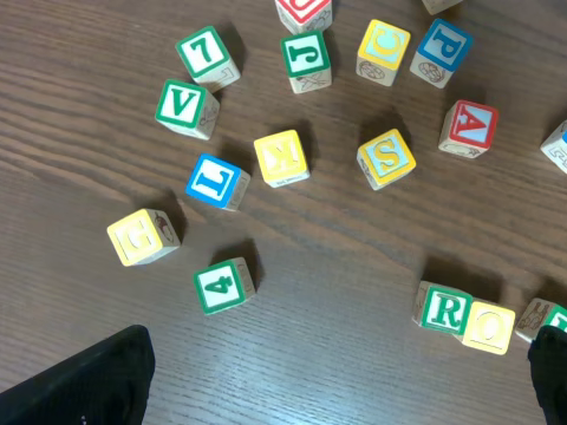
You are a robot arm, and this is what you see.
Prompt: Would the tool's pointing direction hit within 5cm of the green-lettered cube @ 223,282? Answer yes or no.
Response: No

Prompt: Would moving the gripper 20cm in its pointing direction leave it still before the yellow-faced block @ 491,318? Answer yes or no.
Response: No

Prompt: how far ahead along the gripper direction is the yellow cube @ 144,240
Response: About 15.1cm

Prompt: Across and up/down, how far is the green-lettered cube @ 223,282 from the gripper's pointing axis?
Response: Left: 7.5cm, down: 8.1cm

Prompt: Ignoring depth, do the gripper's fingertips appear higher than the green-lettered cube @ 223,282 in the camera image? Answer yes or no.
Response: No

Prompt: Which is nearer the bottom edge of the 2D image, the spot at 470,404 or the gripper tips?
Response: The spot at 470,404

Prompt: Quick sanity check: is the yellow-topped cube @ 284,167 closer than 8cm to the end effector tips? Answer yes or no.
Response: No

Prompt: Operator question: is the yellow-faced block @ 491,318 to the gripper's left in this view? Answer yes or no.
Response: No

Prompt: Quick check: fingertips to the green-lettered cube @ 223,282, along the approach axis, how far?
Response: About 13.7cm

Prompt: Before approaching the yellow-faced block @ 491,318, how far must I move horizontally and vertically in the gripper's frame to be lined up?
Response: Right: 10.1cm, down: 10.0cm

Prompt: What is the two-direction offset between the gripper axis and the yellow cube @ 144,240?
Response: Left: 12.9cm, down: 5.7cm

